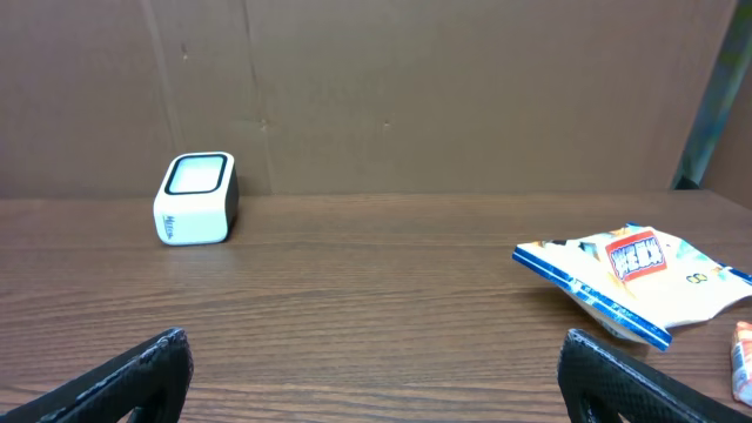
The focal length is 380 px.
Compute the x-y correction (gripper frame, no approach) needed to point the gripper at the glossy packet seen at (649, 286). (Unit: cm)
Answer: 26.5 right and 14.7 down
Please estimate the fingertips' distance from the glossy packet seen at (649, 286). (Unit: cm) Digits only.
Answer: 38.1
